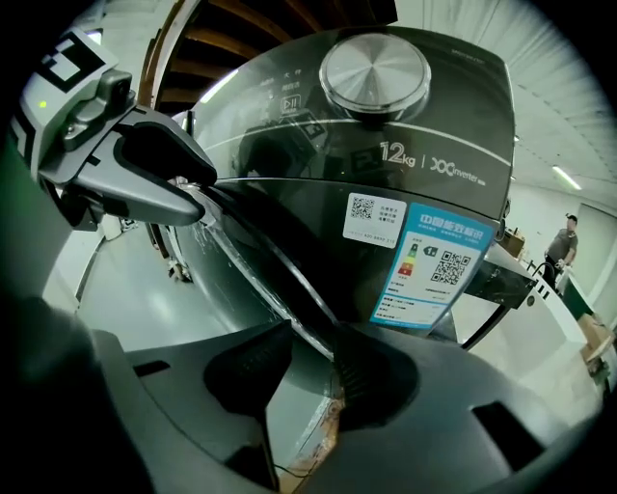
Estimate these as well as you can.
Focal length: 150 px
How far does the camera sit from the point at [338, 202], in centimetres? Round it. Around 10cm
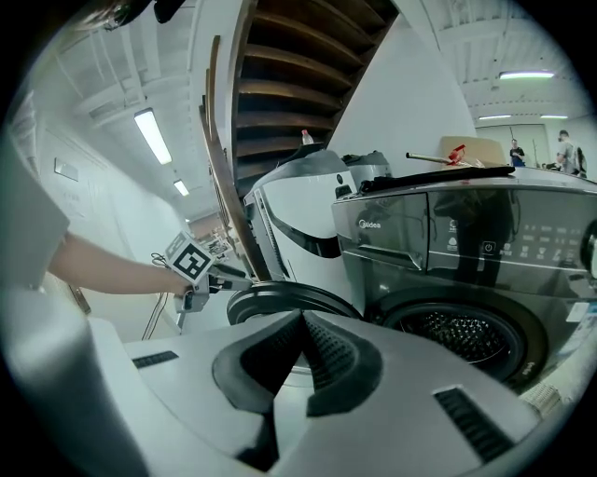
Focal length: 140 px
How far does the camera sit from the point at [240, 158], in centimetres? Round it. Around 123cm
